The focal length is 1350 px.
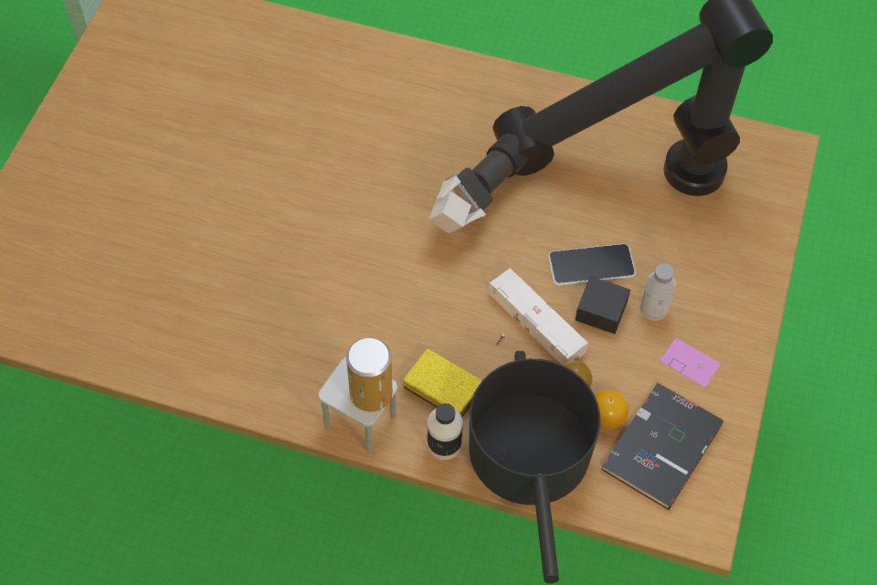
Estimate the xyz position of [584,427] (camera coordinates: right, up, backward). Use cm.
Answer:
(23.3, -21.6, -215.8)

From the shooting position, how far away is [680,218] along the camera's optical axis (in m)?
2.384

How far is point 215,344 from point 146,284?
17.1cm

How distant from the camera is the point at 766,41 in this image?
209.2cm

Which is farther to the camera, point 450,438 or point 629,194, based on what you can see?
point 629,194

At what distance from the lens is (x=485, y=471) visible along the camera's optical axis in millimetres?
2065

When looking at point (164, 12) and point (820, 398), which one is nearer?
point (164, 12)

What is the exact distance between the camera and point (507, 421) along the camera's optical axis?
2.167 meters

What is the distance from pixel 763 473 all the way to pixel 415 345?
110.8 cm

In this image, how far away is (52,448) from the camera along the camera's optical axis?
118.11 inches

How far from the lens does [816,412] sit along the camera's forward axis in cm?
306.7

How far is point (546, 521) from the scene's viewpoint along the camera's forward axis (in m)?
1.945

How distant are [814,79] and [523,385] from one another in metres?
1.808

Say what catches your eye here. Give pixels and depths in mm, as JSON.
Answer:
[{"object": "bottle", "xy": [658, 292], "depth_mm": 2202}, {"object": "can", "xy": [369, 374], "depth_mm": 1955}]

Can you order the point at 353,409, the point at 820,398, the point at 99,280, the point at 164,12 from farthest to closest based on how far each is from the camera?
the point at 820,398, the point at 164,12, the point at 99,280, the point at 353,409

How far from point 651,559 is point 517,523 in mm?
296

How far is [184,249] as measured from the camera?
92.06 inches

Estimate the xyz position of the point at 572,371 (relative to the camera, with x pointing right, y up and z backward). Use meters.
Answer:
(0.208, -0.123, -2.090)
